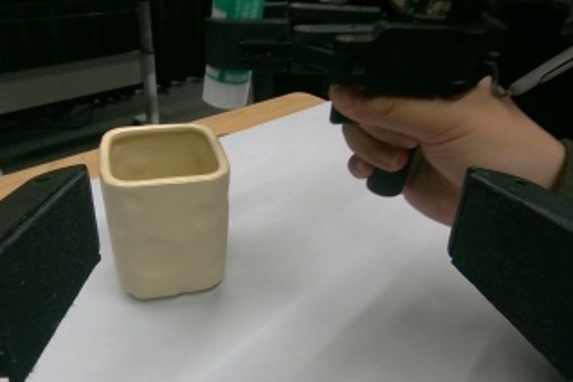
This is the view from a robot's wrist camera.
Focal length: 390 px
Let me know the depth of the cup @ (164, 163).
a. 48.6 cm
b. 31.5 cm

b

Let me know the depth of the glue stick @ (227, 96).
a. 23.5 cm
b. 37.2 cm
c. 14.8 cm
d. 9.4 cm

a

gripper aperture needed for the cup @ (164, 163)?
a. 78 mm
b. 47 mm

a

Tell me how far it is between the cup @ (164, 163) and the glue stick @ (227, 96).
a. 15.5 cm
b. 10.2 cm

b

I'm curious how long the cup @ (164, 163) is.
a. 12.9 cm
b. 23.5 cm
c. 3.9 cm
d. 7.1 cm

a

